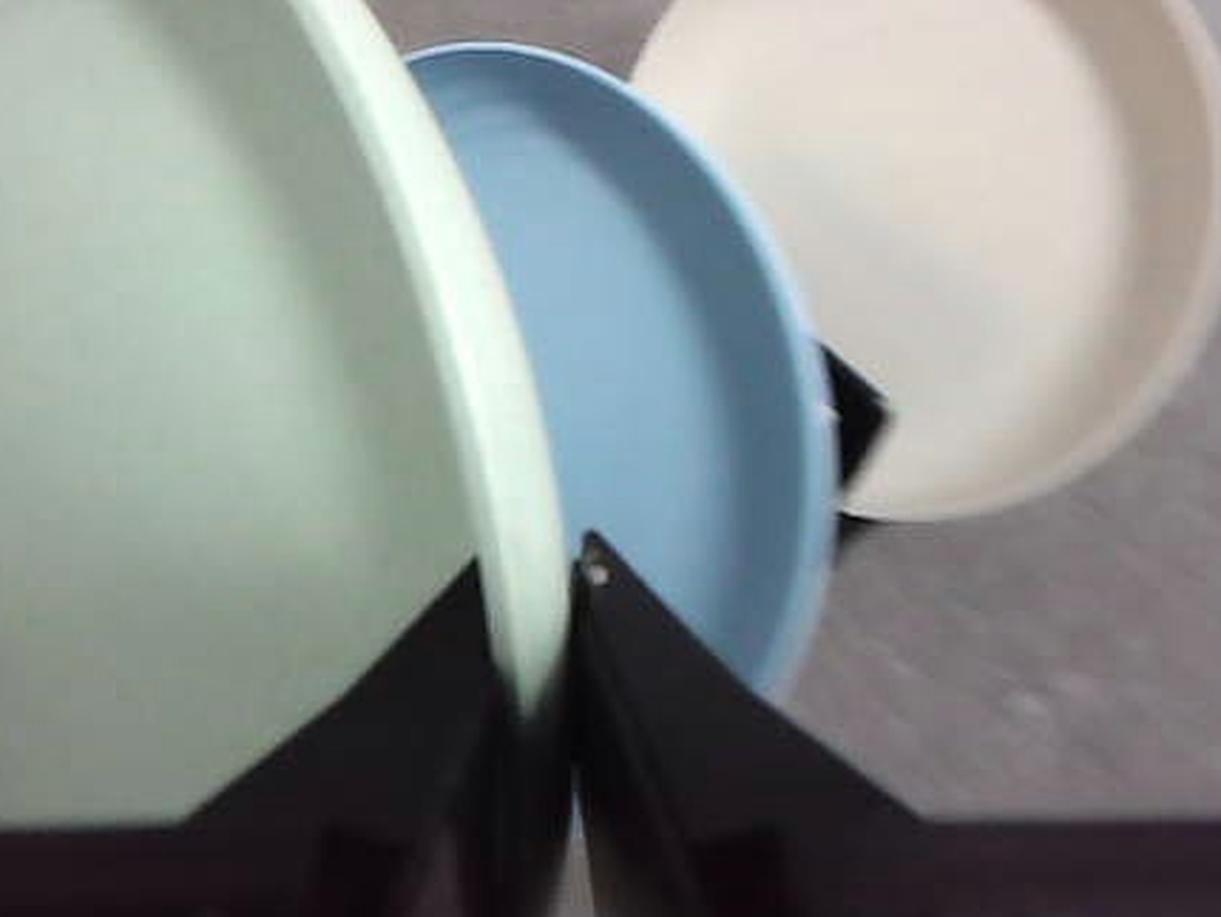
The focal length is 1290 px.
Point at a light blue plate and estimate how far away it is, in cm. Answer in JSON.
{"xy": [654, 299], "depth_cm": 30.2}
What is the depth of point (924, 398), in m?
0.403
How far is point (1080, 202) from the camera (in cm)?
38.1
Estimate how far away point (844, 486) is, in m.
0.392
